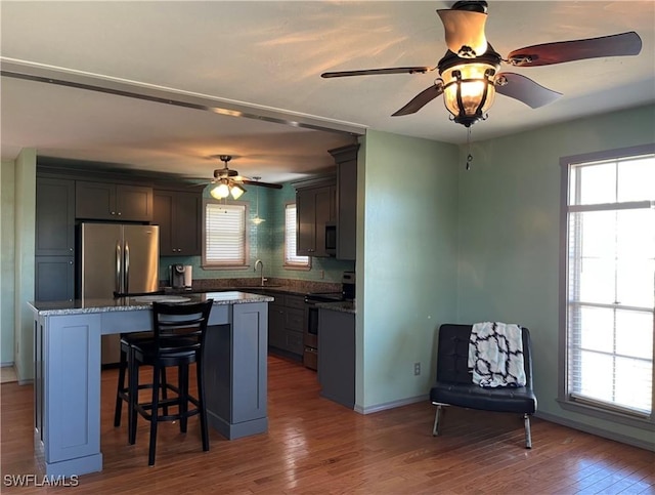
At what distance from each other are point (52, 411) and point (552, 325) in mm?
3844

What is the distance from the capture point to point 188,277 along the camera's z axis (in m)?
7.12

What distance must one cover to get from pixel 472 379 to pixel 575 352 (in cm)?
89

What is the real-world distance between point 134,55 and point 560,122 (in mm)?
3333

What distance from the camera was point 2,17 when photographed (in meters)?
2.25

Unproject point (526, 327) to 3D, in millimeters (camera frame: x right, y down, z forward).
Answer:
(1791, 718, 4391)

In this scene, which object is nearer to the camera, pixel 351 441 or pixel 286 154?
pixel 351 441

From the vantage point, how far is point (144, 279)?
6242 mm

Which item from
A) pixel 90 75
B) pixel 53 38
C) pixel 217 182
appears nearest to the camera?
pixel 53 38

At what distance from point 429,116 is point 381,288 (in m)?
1.57

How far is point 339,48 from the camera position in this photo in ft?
8.43

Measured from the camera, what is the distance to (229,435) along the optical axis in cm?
372

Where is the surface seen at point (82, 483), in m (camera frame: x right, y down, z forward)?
(-1.51, 1.45, 3.01)

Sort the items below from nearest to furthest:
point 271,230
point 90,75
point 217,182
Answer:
point 90,75, point 217,182, point 271,230

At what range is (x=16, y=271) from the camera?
225 inches

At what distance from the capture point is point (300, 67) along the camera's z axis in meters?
2.85

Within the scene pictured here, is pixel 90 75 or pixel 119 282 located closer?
pixel 90 75

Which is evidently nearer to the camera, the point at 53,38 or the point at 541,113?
the point at 53,38

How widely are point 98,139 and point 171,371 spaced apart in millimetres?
2778

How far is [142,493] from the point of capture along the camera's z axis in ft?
9.46

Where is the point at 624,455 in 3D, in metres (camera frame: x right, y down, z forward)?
(2.12, 1.48, 3.49)

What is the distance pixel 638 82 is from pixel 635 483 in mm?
2535

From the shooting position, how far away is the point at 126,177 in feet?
20.8
